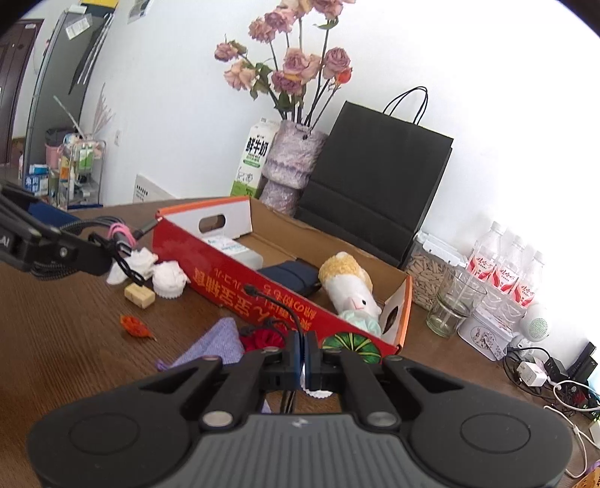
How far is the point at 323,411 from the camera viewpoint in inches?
9.37

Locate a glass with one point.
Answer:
(450, 304)

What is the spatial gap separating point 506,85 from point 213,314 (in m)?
0.749

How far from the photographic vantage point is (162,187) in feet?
3.493

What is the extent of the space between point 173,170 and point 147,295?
3.047 ft

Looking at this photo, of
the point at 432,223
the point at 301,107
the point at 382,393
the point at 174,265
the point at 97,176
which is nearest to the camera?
the point at 382,393

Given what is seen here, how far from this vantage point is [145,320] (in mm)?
254

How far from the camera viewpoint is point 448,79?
468mm

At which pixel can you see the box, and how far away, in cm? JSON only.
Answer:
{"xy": [215, 275], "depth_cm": 30.1}

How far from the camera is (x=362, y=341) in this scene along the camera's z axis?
253mm

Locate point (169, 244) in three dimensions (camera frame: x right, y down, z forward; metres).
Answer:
(-0.165, -0.034, 0.321)

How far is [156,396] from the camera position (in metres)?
0.060

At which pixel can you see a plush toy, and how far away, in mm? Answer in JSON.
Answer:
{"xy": [349, 285], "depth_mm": 354}

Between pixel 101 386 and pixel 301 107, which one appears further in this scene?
pixel 301 107

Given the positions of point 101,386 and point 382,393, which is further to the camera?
point 101,386

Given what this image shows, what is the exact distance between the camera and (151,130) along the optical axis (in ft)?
3.451

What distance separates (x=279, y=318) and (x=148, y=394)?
8.86 inches

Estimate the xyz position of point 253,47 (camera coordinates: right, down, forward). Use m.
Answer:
(-0.158, -0.751, 0.702)

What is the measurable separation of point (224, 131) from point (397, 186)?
0.636 m

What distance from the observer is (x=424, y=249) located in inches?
19.53

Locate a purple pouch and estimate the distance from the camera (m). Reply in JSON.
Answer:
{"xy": [218, 342], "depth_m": 0.253}
